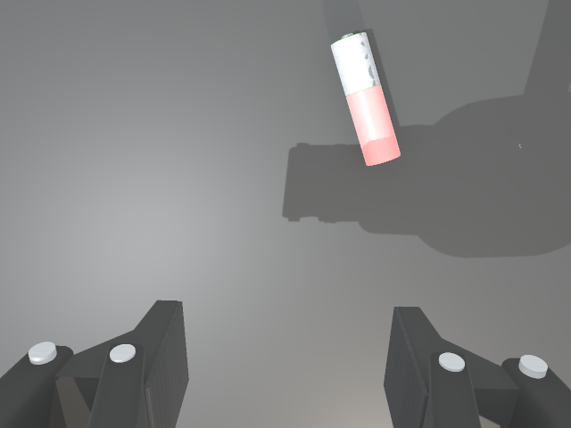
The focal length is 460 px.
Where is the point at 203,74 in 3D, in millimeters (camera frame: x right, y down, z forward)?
(-34, -58, 191)

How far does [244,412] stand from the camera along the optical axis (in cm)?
22.1

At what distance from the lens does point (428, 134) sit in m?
0.19

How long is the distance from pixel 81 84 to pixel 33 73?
2.1 centimetres

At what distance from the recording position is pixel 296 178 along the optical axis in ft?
0.65

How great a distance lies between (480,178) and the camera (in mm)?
194

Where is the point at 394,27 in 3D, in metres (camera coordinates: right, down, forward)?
(0.044, -0.075, 0.184)

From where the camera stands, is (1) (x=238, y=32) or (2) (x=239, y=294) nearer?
(1) (x=238, y=32)

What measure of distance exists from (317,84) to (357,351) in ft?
0.40

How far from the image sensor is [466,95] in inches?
7.41

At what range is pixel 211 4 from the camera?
0.609 ft

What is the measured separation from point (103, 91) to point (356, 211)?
0.391 ft

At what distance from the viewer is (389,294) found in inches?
8.12

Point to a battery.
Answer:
(365,98)

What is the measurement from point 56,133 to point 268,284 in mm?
114

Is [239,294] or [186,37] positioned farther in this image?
[239,294]

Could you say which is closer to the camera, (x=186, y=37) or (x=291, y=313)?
(x=186, y=37)

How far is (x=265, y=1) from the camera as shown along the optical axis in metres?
0.18
